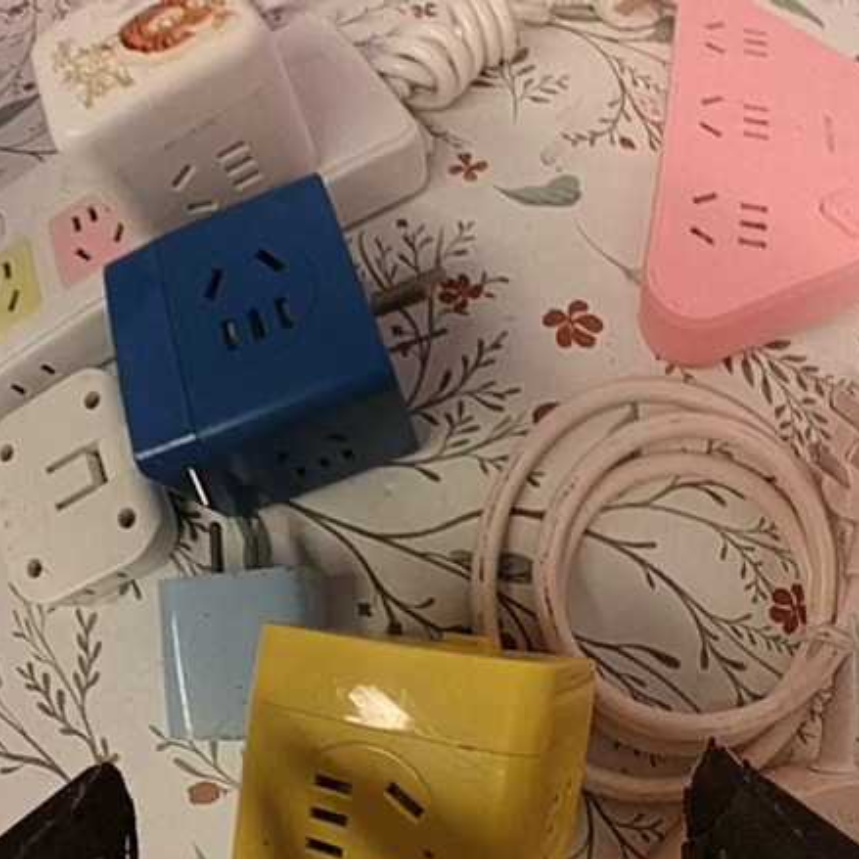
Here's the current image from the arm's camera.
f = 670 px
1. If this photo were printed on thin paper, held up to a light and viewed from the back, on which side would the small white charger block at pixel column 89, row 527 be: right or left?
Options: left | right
right
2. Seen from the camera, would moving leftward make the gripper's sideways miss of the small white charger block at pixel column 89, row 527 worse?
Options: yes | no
no
